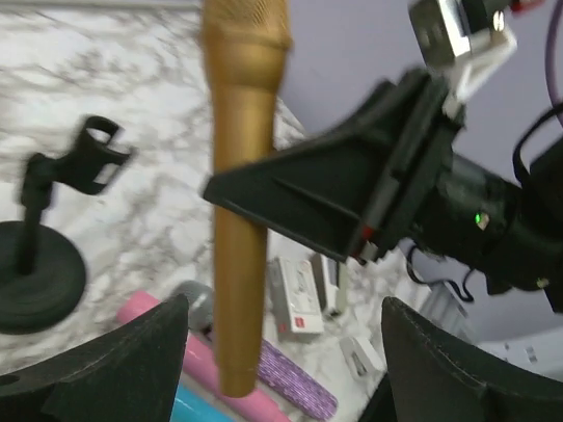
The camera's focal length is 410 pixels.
Say whether the pink microphone at pixel (256, 407) is less than 70 centimeters from the pincer tips. (Y/N)
Y
How far is the gold microphone at pixel (247, 42) laterally from where the fingertips are? Tell me briefly.
About 1.9 centimeters left.
The round-based stand at pixel (9, 301) — how far ahead of the fingertips along the approach axis? Tell me briefly.
11.5 centimeters more.
Going 20 centimeters along the direction the fingers point: short of the gold microphone at pixel (247, 42) still? (Y/N)
N
